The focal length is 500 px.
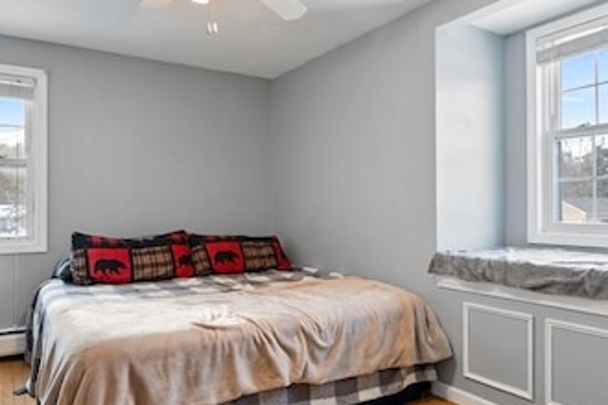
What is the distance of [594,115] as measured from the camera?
279cm

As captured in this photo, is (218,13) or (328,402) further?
(218,13)

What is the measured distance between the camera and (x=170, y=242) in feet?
12.7

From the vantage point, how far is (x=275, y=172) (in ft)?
15.5

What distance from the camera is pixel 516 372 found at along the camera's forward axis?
254cm

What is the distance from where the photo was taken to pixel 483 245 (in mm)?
3133

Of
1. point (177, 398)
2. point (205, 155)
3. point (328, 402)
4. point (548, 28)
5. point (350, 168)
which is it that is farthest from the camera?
point (205, 155)

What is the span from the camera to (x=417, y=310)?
289cm

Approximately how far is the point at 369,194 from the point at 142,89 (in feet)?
6.87

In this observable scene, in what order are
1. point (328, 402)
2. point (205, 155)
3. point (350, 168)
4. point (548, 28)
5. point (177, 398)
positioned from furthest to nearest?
point (205, 155), point (350, 168), point (548, 28), point (328, 402), point (177, 398)

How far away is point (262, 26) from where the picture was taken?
11.2 feet

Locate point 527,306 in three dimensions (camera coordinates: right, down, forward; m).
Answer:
(1.13, 0.53, 2.51)

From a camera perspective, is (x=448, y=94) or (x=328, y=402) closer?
(x=328, y=402)

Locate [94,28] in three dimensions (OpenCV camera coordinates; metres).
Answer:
(-1.44, -1.20, 3.42)

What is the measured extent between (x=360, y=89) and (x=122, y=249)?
208cm

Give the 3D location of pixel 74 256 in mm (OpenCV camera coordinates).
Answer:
(-1571, 373, 3387)

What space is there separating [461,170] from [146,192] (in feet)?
8.32

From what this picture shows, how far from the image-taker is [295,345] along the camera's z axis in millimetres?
2356

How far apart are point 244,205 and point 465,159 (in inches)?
87.9

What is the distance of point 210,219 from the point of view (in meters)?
4.46

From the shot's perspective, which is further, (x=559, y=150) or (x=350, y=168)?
(x=350, y=168)

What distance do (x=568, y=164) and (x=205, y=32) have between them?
2.53 metres

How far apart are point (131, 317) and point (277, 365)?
711mm
